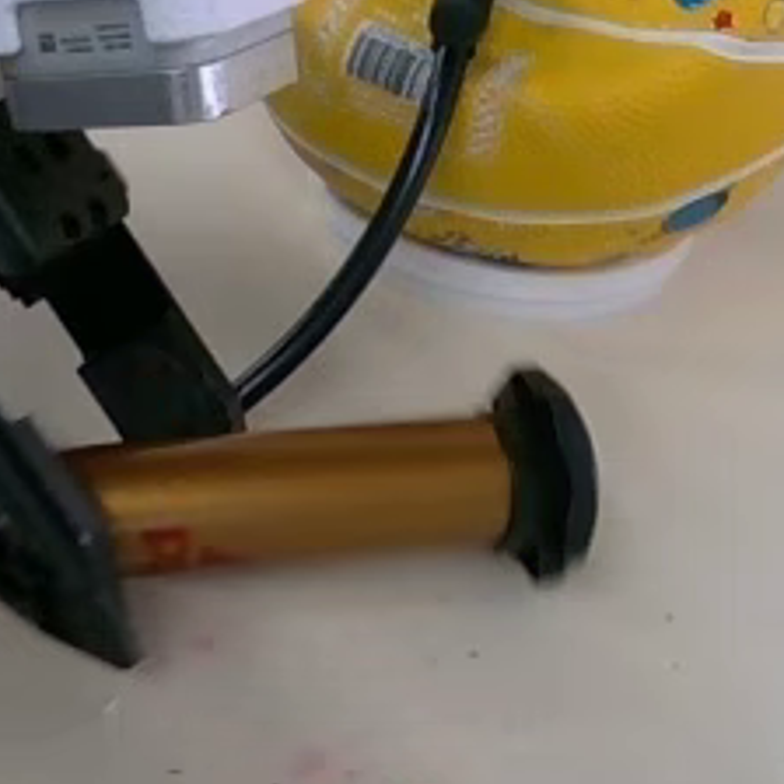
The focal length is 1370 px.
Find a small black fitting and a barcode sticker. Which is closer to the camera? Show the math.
Small black fitting: at (537, 418), depth ≈ 28.6 cm
Barcode sticker: at (390, 61), depth ≈ 33.0 cm
Compare the depths: 28.6 < 33.0
Closer: small black fitting
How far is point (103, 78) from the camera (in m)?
0.227
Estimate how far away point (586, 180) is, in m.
0.330
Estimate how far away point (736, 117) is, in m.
0.316
